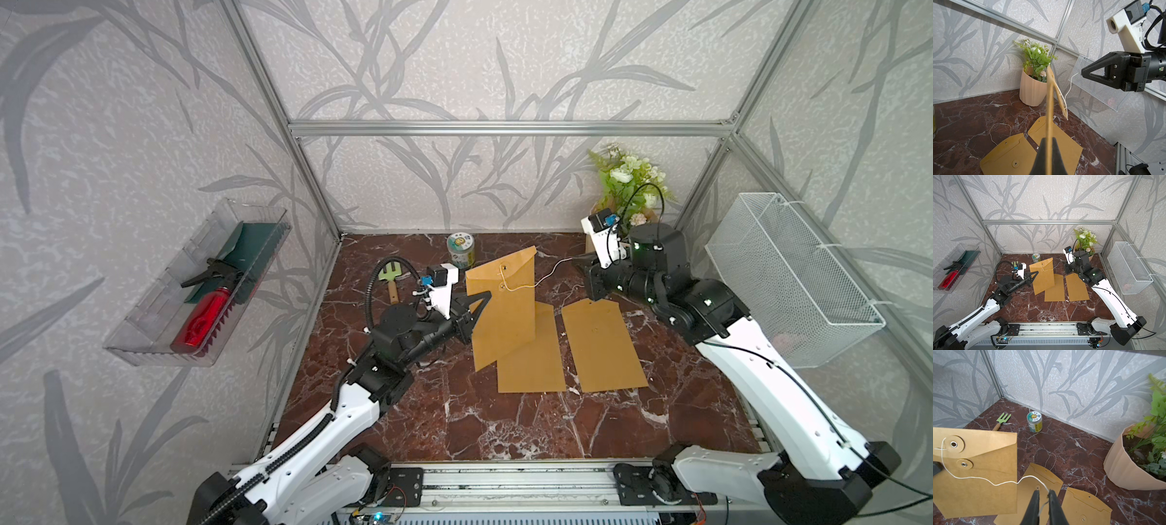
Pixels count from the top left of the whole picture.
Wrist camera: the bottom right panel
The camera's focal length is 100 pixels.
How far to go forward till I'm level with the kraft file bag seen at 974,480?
About 7.0 cm.
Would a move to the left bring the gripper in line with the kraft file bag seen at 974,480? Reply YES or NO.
YES.
